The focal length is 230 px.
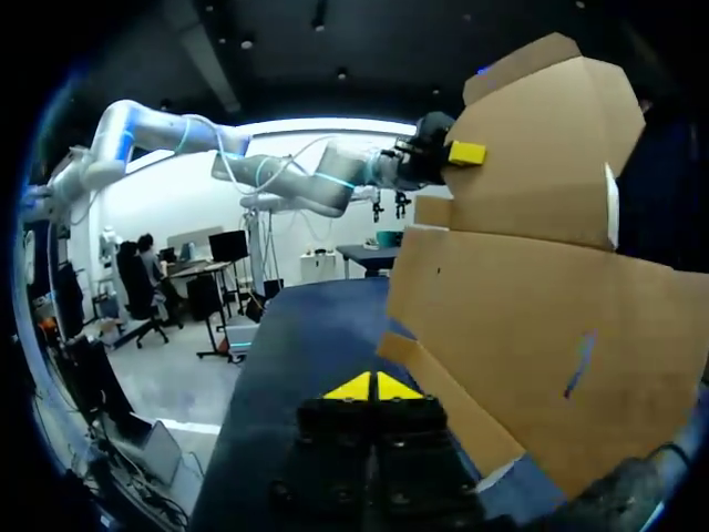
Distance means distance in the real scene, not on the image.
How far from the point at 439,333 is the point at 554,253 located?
0.484 ft

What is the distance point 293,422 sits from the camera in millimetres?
197

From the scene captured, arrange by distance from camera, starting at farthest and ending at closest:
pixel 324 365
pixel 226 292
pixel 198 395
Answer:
pixel 226 292 > pixel 198 395 > pixel 324 365

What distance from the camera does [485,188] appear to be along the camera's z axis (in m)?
0.200

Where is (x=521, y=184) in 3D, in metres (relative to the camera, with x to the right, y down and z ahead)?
(0.129, -0.086, 0.155)

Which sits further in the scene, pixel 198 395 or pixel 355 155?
pixel 198 395

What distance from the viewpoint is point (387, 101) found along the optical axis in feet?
9.104

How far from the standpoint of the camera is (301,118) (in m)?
2.359

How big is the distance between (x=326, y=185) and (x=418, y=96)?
361.3 centimetres

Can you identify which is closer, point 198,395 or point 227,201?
point 198,395

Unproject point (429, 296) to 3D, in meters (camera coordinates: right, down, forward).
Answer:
(0.069, 0.014, 0.269)

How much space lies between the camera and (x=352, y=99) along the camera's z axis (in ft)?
8.835

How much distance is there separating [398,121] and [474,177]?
10.784 feet

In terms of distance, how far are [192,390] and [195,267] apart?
990 mm

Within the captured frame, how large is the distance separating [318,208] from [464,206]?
325 millimetres

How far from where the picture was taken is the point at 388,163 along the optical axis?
0.379 m

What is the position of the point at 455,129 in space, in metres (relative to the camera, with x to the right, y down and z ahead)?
(0.114, -0.209, 0.245)

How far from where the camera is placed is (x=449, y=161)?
0.750 ft

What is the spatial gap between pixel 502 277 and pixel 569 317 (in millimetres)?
73

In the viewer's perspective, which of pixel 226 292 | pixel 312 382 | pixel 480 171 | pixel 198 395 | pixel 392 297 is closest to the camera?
pixel 480 171

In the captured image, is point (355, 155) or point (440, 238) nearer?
point (440, 238)

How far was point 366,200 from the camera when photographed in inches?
91.05

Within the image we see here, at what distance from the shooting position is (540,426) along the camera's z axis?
0.324 ft
